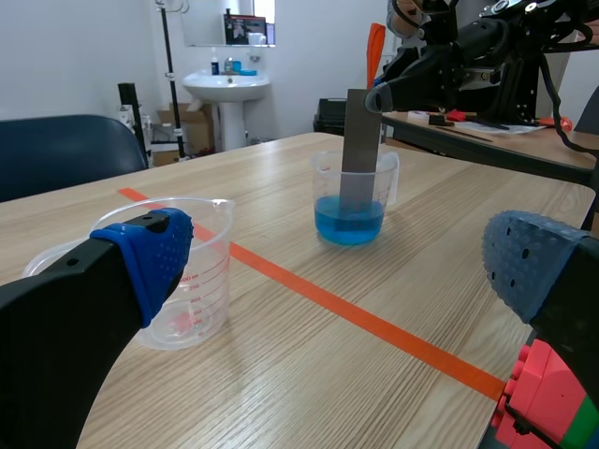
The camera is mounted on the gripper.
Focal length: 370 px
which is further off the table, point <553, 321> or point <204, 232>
point <553, 321>
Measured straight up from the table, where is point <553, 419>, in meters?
0.017
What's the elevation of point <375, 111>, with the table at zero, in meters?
0.139
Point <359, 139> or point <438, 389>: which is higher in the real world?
point <359, 139>
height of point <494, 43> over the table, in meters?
0.205
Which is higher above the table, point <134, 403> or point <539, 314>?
point <539, 314>
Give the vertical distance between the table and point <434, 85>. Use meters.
0.165
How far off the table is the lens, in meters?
0.196
